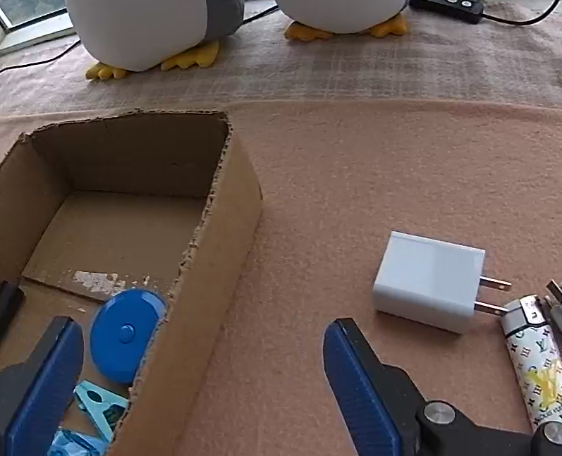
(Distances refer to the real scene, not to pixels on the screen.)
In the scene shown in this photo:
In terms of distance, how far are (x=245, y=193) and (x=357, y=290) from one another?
0.07m

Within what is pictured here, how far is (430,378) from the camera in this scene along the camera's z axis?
7.03 inches

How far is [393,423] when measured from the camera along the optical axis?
0.08 m

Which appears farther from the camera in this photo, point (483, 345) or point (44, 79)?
point (44, 79)

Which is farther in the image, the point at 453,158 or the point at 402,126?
the point at 402,126

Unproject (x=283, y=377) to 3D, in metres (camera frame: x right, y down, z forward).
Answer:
(0.003, 0.069, 0.195)

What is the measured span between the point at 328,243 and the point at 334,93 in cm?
12.7

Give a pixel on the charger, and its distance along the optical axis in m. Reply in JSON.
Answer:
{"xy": [428, 280], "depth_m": 0.182}

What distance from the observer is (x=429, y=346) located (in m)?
0.19

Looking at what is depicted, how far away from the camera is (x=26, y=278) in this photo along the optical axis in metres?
0.26

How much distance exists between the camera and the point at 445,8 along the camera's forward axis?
0.33 metres

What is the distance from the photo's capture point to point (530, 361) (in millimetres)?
161

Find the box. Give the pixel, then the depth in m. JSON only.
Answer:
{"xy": [199, 285], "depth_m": 0.176}

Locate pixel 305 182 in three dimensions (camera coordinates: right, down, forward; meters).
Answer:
(0.015, -0.026, 0.258)

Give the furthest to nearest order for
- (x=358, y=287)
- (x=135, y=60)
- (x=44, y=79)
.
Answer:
(x=44, y=79), (x=135, y=60), (x=358, y=287)

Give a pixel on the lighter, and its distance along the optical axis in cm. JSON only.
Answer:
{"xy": [541, 368], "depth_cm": 15.7}

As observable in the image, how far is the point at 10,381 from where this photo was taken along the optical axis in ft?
0.25

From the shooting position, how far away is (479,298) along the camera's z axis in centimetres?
19.3

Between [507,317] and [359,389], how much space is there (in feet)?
0.40

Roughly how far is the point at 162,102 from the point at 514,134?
10.77 inches
